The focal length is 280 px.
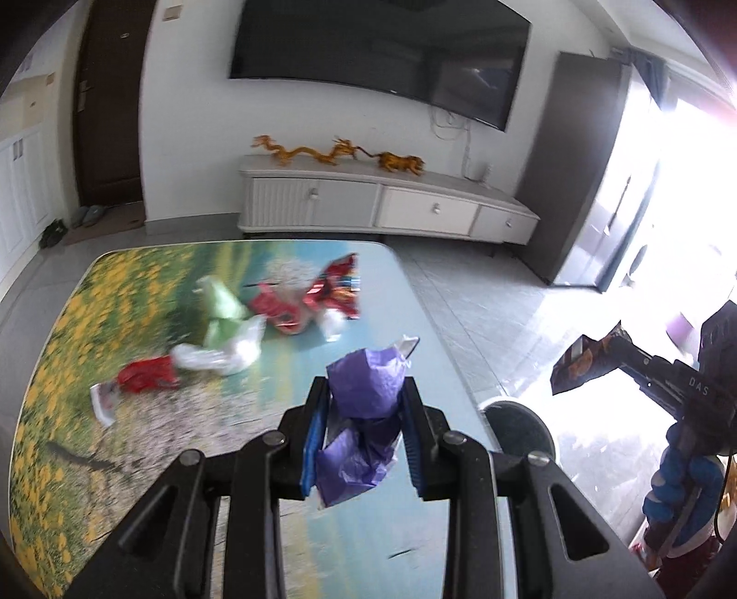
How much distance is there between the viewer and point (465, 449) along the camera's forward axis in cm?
7.1

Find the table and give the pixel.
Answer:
(64, 332)

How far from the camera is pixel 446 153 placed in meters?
1.463

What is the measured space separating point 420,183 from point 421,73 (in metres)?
0.618

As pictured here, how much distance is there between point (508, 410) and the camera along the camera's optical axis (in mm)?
557

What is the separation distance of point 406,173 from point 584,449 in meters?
1.517

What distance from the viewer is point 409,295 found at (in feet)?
1.394

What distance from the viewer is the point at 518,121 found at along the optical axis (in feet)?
4.541

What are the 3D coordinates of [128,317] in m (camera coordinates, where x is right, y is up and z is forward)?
(-0.317, -0.009, 0.282)

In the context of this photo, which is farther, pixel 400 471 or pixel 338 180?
pixel 338 180

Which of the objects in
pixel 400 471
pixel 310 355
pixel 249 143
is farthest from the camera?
pixel 249 143

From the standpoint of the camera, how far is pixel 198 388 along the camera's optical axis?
0.800 ft

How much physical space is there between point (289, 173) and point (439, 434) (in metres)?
1.185

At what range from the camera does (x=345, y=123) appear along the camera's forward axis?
3.875 ft

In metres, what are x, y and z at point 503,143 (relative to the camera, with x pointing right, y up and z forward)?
(0.933, 1.117, 1.489)

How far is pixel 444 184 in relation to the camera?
1.348m

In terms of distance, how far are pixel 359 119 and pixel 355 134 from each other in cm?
8.4
